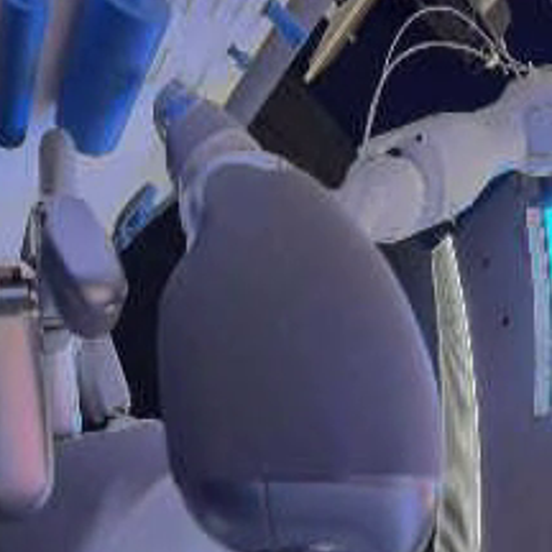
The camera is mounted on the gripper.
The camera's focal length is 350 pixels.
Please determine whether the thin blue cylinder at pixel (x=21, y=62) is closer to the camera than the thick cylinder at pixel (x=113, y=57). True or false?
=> True.
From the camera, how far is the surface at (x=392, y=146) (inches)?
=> About 18.2in.
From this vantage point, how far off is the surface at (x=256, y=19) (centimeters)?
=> About 27.7cm.
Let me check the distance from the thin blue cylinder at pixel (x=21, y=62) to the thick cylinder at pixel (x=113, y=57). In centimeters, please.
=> About 3.2cm.
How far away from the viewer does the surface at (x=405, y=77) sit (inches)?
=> About 106.1in.
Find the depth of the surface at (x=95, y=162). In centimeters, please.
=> About 20.0cm.
